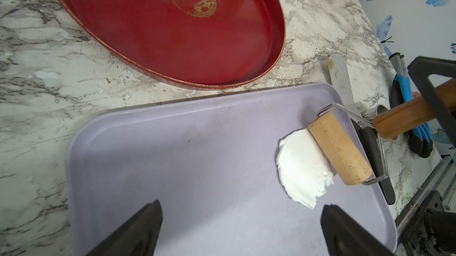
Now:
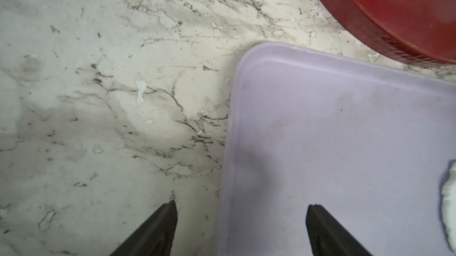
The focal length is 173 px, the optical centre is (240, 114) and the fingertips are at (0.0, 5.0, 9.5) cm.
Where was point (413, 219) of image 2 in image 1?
[261, 194]
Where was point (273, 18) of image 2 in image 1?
[77, 96]
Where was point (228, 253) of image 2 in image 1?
out of view
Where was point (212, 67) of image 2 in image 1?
[5, 174]
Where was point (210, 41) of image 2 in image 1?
out of view
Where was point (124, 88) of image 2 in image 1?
out of view
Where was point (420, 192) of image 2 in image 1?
[261, 172]
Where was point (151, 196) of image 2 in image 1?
out of view
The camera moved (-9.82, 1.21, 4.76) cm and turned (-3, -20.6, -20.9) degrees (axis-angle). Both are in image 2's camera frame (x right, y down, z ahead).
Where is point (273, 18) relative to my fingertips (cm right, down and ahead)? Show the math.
Same point in image 1: (77, 96)
Lens distortion: small
Without the rotation = (77, 96) rotated by (3, 20.6, 20.9) degrees = (180, 55)
Disparity in x = 180 - 273 = -93 px
Pixels from centre = 180 - 240 = -60 px
Depth = (focal length * move right - pixels from centre * move ahead) / disparity = (173 * (-9.82) - (-60) * 4.76) / (-93) = (-1698.86 - (-285.6)) / (-93) = -1413.26 / (-93) = 15.2 cm
Right of the camera ~ 2.9 cm
Down from the camera ~ -8.0 cm
From the fingertips = (right, down, depth) - fingertips = (2.9, -8.0, 15.2) - (0.0, 5.0, 9.5) = (2.9, -13.0, 5.7) cm
Between the fingers? no
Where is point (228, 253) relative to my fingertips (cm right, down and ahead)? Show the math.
Same point in image 1: out of view, so can't triangulate
Estimated depth ~ 11.2 cm
Right of the camera ~ -0.8 cm
Down from the camera ~ 8.5 cm
From the fingertips = (right, down, depth) - fingertips = (-0.8, 8.5, 11.2) - (0.0, 5.0, 9.5) = (-0.8, 3.5, 1.7) cm
Between the fingers? no
